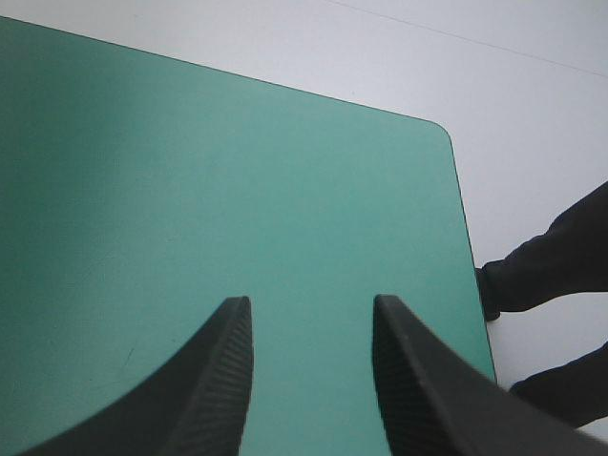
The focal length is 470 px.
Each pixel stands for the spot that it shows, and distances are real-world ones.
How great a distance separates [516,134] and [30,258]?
1.846 metres

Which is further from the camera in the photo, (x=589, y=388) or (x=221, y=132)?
(x=589, y=388)

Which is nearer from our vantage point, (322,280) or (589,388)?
(322,280)

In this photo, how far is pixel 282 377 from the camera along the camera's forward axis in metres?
0.456

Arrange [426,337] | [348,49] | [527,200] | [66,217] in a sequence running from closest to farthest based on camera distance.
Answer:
[426,337]
[66,217]
[527,200]
[348,49]

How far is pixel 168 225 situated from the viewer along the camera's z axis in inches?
19.83

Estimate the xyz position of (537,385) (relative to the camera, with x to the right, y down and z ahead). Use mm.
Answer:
(571, 385, 1183)

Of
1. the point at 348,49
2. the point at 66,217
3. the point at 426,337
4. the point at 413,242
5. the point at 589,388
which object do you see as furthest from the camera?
the point at 348,49

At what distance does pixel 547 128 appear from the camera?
1948mm

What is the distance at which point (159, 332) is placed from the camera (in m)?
0.445

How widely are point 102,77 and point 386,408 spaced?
23.21 inches

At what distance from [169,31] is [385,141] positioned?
4.396ft

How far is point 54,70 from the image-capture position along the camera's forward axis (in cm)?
56.7

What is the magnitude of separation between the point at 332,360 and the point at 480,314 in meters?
0.196

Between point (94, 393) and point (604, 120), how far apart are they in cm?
235.1

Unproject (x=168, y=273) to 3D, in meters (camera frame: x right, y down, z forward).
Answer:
(-0.136, 0.045, 0.476)

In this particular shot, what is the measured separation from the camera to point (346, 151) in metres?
0.636

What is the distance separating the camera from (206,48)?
1.710 metres

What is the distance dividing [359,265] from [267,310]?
12.4 centimetres

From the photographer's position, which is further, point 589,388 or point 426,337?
point 589,388

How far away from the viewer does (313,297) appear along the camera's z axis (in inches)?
20.03

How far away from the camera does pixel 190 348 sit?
0.306 ft

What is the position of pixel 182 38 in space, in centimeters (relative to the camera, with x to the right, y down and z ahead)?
(-44.2, -69.1, 169.8)
